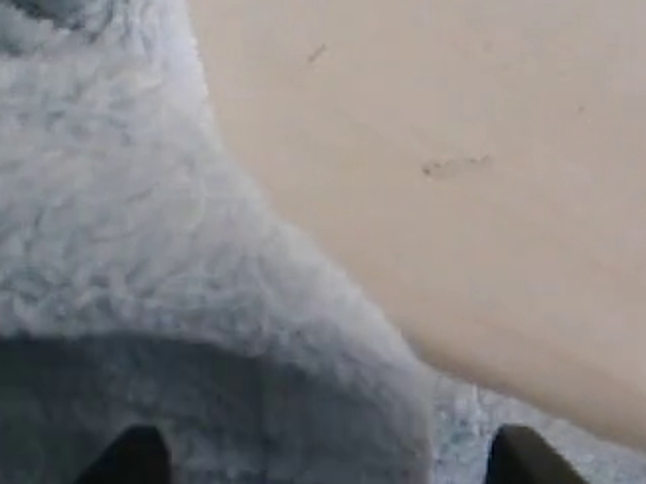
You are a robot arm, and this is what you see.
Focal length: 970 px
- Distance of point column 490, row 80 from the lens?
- 13.7 cm
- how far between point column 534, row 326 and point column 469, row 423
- 1.7 cm
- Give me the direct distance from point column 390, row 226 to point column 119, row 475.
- 5.9 cm
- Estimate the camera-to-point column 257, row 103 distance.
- 14.4 cm
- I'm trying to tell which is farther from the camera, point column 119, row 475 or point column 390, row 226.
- point column 390, row 226
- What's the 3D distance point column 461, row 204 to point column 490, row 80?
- 1.8 cm
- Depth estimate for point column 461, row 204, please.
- 14.1 cm
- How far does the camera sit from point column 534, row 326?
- 14.2 cm
